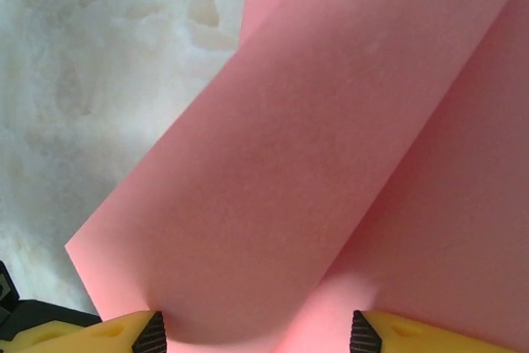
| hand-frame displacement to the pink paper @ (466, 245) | right: 4.0 centimeters; up: 2.7 centimeters; back: 0.5 centimeters |
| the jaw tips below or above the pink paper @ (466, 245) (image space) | below |
